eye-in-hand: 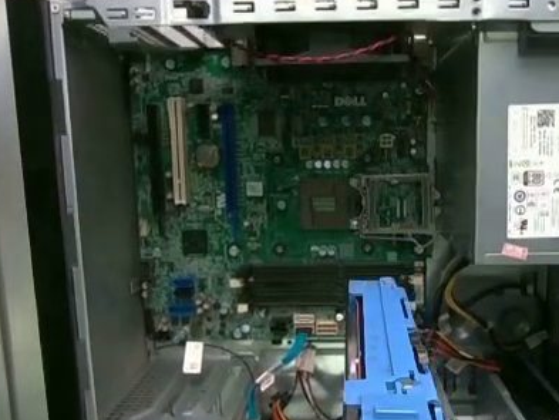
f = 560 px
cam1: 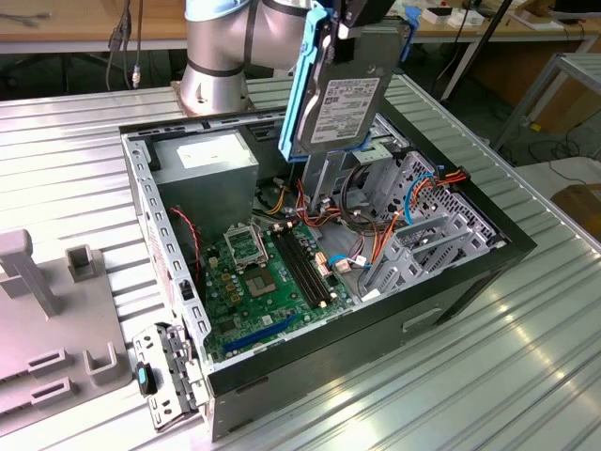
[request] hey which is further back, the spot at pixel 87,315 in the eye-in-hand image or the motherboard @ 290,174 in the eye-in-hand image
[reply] the motherboard @ 290,174 in the eye-in-hand image
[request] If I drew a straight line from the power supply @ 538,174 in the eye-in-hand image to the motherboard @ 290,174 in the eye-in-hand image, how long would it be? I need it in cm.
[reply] 21.1 centimeters
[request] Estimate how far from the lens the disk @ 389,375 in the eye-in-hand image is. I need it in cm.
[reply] 15.6 centimeters
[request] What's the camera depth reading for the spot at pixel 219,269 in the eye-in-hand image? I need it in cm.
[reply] 48.7 centimeters
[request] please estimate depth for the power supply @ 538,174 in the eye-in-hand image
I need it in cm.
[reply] 31.4 centimeters
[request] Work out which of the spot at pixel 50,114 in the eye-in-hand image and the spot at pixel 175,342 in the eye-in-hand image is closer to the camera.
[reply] the spot at pixel 50,114 in the eye-in-hand image
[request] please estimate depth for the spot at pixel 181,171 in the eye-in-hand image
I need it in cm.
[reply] 46.8 centimeters
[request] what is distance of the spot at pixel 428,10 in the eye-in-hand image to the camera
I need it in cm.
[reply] 29.8 centimeters
